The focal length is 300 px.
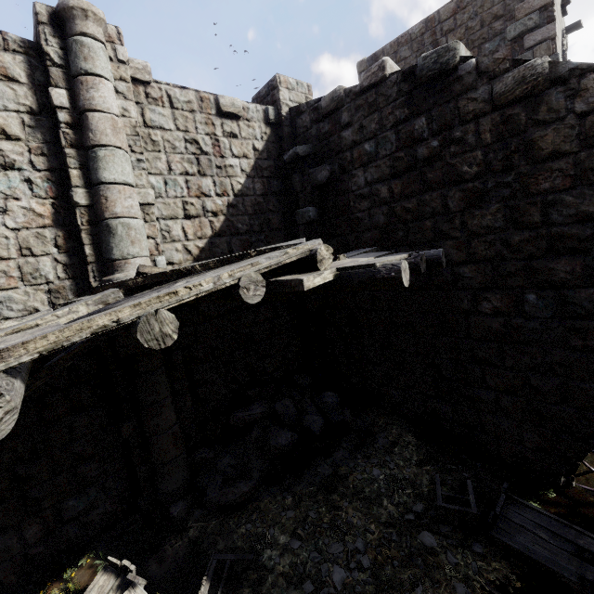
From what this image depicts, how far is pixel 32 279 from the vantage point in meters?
5.04

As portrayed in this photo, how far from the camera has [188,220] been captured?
22.1 ft

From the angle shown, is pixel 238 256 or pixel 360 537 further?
pixel 360 537

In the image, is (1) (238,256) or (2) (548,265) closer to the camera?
(1) (238,256)

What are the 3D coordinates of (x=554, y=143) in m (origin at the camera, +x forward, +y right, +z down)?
(4.27, 3.70, -2.21)

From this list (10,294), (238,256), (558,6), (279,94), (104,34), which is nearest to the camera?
(238,256)

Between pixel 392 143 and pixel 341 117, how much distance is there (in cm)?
162

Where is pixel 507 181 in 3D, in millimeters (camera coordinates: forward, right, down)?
(4746, 3359, -1847)

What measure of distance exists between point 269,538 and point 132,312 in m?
4.94

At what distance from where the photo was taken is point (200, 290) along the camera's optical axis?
8.21ft

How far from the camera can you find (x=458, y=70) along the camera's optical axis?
196 inches

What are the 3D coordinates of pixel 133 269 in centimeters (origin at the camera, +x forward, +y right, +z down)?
(542, -299, -50)

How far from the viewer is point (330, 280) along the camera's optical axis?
3.59m

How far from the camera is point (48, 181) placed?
17.0 ft

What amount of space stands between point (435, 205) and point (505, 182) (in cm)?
112

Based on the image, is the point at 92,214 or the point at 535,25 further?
the point at 535,25

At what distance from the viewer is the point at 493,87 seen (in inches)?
183

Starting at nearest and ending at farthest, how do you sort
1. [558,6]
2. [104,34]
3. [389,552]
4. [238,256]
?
[238,256], [389,552], [104,34], [558,6]

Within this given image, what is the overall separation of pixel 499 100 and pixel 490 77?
1.41 feet

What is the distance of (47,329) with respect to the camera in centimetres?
232

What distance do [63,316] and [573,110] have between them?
665 centimetres

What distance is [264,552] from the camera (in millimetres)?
4816

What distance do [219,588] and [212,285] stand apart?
14.0 ft
